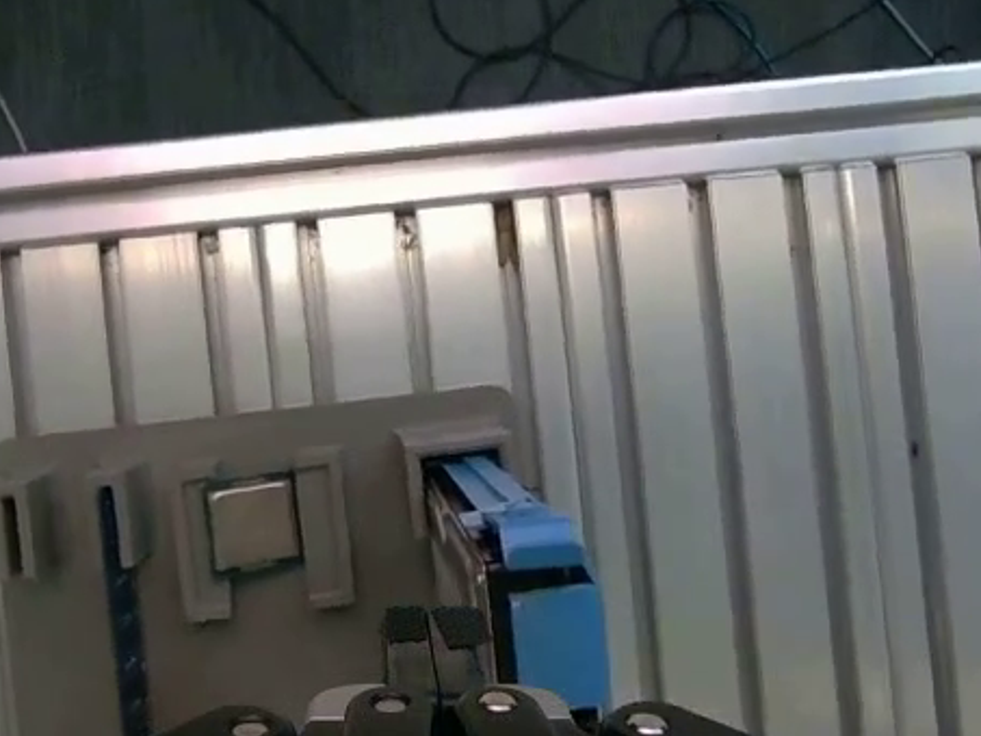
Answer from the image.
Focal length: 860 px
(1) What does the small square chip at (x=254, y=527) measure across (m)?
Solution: About 0.032 m
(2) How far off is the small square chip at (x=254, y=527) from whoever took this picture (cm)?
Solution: About 32.5 cm
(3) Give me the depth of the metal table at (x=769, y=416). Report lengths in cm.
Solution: About 35.0 cm
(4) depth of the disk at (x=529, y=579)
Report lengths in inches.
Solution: About 7.4 in
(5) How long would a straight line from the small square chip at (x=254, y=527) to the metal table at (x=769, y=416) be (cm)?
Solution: About 21.2 cm
